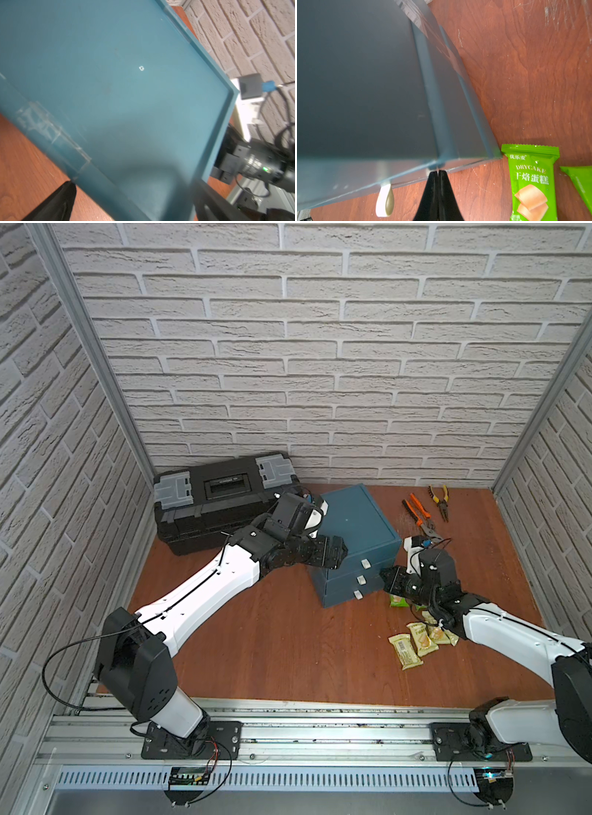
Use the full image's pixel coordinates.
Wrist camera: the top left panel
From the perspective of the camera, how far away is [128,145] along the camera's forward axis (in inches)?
3.56

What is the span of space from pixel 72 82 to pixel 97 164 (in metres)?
0.054

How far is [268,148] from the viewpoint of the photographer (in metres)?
0.214

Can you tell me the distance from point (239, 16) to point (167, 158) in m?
0.602

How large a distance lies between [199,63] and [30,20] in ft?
0.560

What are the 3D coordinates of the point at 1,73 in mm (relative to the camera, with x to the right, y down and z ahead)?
(-80, -19, 59)

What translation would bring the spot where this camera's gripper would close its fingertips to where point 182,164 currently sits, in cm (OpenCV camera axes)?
(4.0, -0.8, 1.6)

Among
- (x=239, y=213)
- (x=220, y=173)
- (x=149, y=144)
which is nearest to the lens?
(x=239, y=213)

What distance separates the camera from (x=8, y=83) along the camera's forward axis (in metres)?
0.058

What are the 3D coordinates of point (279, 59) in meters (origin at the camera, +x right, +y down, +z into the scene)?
(0.421, -0.152, 0.448)

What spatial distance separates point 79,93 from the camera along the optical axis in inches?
3.20

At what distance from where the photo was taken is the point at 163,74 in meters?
0.131

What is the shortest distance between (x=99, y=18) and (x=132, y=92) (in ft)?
0.235

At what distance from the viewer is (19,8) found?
0.242ft

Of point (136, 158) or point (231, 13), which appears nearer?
point (136, 158)

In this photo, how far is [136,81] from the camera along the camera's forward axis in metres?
0.111

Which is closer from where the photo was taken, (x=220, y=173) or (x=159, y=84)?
(x=159, y=84)

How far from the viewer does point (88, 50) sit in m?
0.094

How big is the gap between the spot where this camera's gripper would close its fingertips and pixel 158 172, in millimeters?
19

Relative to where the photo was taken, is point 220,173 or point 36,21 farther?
point 220,173

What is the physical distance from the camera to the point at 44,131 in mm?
60

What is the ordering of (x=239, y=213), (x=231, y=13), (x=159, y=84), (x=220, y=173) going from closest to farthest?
(x=239, y=213)
(x=159, y=84)
(x=220, y=173)
(x=231, y=13)

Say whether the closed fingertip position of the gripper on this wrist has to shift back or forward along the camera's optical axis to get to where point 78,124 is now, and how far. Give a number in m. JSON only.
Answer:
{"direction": "back", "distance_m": 0.019}

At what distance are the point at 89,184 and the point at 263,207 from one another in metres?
0.578

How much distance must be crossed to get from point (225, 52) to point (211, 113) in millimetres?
519

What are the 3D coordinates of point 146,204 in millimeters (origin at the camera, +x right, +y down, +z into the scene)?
(-1, 60, 85)

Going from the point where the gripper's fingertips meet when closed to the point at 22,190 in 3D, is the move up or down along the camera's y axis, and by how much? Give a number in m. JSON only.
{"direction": "down", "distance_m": 0.088}
